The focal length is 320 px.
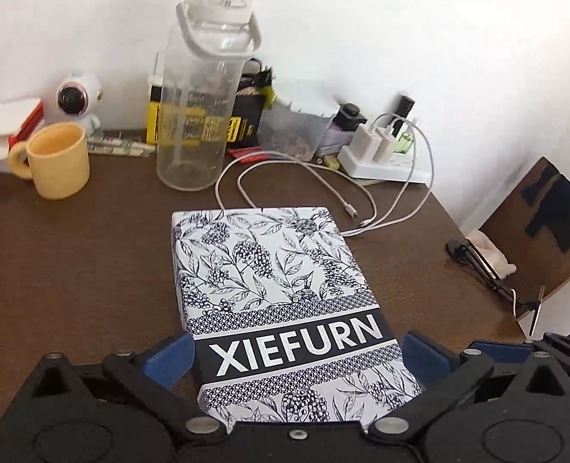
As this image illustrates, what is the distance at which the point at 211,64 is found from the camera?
1.041 feet

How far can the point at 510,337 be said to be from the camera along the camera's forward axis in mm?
410

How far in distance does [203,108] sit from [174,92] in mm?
42

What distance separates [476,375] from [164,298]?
1.009ft

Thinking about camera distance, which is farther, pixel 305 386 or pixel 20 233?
pixel 20 233

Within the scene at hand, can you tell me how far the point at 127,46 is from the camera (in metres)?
0.419

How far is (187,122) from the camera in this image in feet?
1.217

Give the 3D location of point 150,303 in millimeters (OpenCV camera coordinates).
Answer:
(-140, 72, 309)

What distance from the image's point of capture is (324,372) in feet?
0.658

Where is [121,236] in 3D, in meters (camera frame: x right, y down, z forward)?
(-0.199, 0.003, 0.358)

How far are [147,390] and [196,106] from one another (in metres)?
0.354

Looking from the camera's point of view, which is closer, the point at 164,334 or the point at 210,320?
the point at 210,320

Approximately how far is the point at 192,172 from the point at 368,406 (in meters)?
0.358

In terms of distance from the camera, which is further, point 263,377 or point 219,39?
point 219,39

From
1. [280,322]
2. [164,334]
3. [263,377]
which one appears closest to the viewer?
[263,377]

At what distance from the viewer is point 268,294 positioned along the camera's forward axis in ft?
0.771

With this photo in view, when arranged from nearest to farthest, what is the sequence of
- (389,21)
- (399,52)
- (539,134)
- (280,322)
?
(280,322) < (389,21) < (399,52) < (539,134)

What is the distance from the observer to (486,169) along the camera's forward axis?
0.862 m

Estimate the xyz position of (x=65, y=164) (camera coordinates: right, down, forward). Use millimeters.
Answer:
(-285, -92, 343)

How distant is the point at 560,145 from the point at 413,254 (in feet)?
3.125

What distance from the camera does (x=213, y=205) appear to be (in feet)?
1.430

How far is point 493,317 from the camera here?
43.4cm

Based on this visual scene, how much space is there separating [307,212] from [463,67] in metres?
0.597
